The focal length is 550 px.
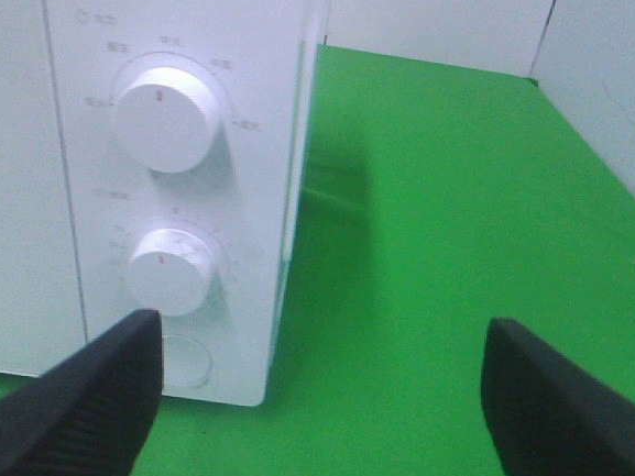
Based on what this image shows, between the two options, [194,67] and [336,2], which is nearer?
[194,67]

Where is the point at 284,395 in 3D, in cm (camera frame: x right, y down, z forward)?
(-1.9, 9.3, 33.4)

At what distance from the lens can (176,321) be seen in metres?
0.274

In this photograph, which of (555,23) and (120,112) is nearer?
(120,112)

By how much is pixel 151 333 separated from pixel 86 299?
17.8cm

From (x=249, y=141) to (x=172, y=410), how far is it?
17.2 centimetres

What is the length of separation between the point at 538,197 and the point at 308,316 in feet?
1.132

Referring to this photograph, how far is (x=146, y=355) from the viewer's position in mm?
108

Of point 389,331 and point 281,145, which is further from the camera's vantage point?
point 389,331

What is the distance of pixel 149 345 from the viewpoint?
0.108m

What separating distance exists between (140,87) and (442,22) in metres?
0.817

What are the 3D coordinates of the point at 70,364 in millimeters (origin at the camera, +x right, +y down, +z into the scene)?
(-40, 20, 91)

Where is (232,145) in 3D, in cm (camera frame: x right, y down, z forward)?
(-3.4, -3.8, 22.3)

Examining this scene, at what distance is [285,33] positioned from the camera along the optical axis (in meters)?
0.199

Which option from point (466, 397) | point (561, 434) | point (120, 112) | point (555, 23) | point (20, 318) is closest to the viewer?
point (561, 434)

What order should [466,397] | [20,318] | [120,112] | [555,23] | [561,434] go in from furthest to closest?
[555,23], [466,397], [20,318], [120,112], [561,434]

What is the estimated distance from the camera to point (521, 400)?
0.105m

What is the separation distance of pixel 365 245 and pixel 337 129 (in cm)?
25.1

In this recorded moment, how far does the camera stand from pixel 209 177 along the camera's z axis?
0.231 metres

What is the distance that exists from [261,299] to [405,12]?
0.768 m

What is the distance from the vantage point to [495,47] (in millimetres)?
922

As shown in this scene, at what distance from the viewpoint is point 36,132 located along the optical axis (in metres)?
0.224

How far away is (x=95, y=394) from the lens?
8.6 cm
